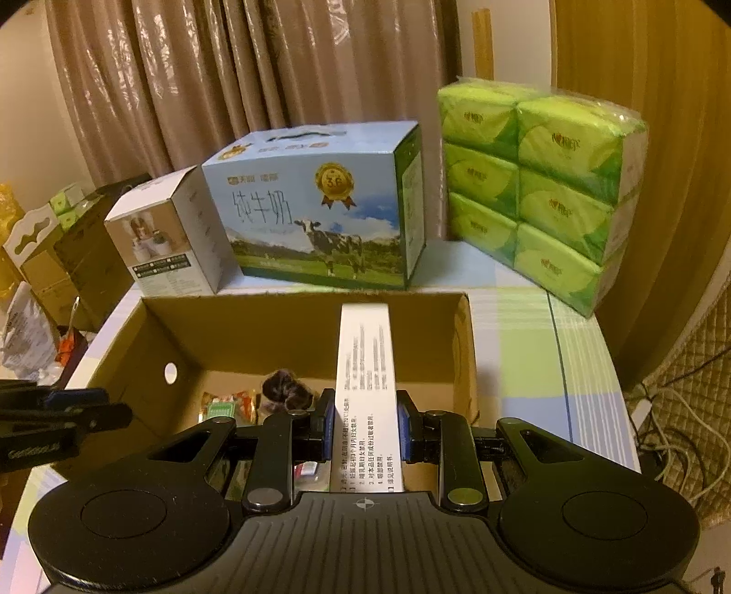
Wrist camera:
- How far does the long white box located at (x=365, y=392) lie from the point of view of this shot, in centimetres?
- 12.7 cm or so.
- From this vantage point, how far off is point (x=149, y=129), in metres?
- I'd estimate 1.082 m.
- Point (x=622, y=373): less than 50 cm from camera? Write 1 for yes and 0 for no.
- 0
